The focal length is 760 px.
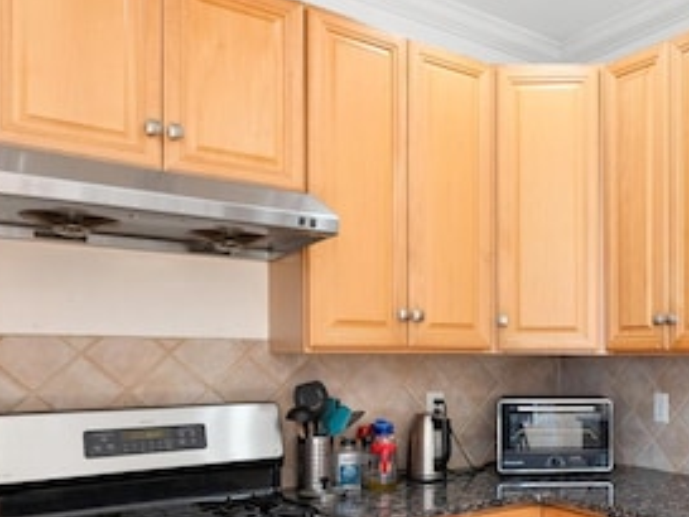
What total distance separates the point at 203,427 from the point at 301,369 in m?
0.43

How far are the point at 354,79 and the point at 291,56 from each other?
0.71ft

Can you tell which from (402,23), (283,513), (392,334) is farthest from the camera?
(402,23)

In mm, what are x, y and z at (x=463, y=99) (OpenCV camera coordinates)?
(431, -547, 2726)

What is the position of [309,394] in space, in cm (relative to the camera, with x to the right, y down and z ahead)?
(-11, 47, 260)

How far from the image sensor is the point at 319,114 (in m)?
2.45

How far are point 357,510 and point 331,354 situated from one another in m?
0.58

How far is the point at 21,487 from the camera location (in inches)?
84.1

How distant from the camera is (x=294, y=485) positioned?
8.47 ft

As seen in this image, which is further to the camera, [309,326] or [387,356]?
[387,356]

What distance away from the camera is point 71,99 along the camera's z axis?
6.96 feet

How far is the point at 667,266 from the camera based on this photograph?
7.82 feet

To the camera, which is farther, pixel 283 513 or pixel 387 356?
pixel 387 356

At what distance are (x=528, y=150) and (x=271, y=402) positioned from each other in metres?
1.27

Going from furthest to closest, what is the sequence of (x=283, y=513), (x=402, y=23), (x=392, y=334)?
(x=402, y=23), (x=392, y=334), (x=283, y=513)

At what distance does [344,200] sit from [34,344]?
0.97 m

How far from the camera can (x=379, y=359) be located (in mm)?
2800

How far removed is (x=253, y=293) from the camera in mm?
2620

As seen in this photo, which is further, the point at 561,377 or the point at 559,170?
the point at 561,377

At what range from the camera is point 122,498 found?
2.24 meters

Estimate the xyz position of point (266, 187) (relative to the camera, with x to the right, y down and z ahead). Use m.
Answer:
(-0.20, -0.19, 2.27)

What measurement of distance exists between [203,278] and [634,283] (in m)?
1.43

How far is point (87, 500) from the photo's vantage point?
7.19ft
